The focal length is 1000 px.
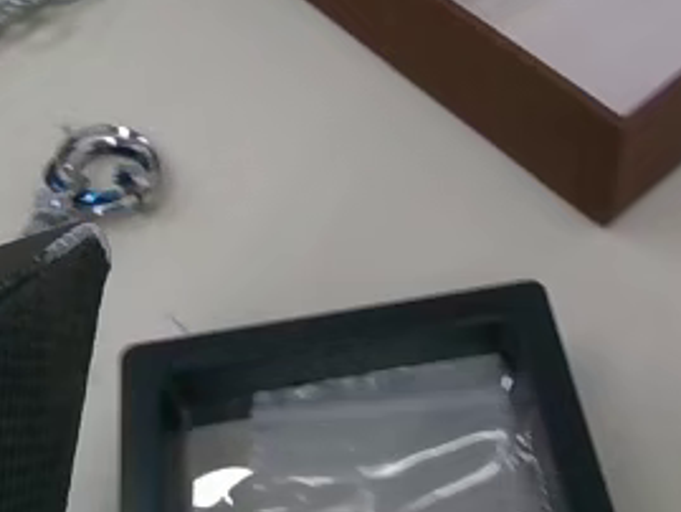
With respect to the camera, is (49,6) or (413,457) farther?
(49,6)

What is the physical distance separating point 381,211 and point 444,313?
34mm

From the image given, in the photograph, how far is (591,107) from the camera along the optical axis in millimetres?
166

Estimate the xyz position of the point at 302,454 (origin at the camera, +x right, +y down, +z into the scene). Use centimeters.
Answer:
(-0.6, 3.0, 15.4)

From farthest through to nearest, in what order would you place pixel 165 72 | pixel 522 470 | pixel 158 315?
pixel 165 72 → pixel 158 315 → pixel 522 470

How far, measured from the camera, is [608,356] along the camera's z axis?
0.526 ft

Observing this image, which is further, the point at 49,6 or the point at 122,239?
the point at 49,6

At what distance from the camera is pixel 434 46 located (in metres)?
0.191

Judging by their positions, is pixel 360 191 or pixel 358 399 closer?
pixel 358 399

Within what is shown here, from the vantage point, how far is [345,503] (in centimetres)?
14.9

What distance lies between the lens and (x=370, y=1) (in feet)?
0.658

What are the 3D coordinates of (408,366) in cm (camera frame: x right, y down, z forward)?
(1.1, 1.8, 16.0)

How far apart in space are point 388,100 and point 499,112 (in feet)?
0.087

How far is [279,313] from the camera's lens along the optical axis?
0.173m

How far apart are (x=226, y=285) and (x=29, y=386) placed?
95 mm

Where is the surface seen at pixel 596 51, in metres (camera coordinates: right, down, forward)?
(0.053, -0.042, 0.201)

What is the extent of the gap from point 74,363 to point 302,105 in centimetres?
11.6

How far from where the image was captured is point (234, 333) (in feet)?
0.518

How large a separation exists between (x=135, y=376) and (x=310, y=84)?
0.079 meters

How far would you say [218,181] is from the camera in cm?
19.1

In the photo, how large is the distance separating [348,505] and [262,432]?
0.018 m

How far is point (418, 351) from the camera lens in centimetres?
15.8

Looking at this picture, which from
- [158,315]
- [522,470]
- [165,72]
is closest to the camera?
[522,470]
